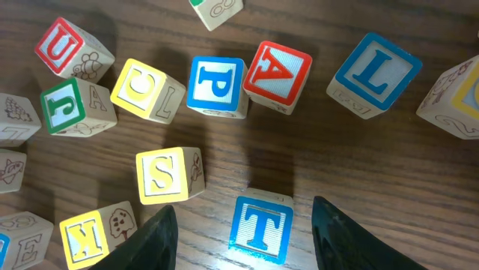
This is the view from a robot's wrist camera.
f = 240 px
If the yellow block at column 84, row 237 were moved slightly leftward in the frame, would it get farther from the blue cube at column 218, row 98 in the image?
=> yes
To shove the yellow block at column 84, row 237 toward the middle of the image, which side of it do you press on, right or left?
=> left
